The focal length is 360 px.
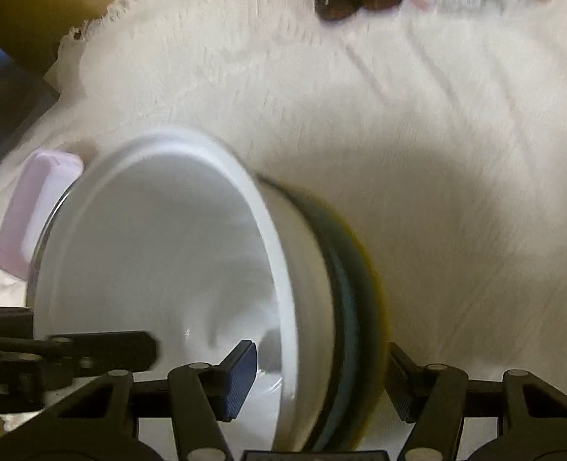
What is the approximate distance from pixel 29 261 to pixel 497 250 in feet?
1.684

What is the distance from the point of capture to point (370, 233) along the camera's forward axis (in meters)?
0.217

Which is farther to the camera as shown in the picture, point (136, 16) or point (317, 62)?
point (136, 16)

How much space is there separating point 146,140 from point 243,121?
0.671 ft

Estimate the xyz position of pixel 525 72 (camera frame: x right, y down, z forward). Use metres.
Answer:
(0.159, -0.111, 0.195)

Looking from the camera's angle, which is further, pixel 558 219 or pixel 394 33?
pixel 394 33

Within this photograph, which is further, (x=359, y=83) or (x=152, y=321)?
(x=359, y=83)

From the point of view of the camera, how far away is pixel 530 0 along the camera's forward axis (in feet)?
0.663

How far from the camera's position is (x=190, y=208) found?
15.0cm

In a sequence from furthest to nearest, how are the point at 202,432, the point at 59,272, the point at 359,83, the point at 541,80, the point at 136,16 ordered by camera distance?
the point at 136,16
the point at 359,83
the point at 541,80
the point at 59,272
the point at 202,432

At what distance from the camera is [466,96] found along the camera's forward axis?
21.4 cm

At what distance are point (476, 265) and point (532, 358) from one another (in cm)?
5.9

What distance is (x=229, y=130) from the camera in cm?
31.9

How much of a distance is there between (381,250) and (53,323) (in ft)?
0.599

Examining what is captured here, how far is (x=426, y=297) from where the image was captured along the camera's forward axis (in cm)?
18.5

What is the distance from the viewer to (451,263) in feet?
0.606

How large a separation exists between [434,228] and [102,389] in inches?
7.15

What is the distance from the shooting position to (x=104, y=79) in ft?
1.454

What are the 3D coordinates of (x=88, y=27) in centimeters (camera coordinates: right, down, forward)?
(-30.0, -31.1, 44.3)

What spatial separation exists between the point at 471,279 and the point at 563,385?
76 millimetres

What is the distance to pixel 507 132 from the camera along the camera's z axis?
191mm

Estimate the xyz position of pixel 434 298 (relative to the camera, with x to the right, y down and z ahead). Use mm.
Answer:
(80, 36, 183)

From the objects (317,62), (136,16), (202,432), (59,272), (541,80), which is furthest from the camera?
(136,16)
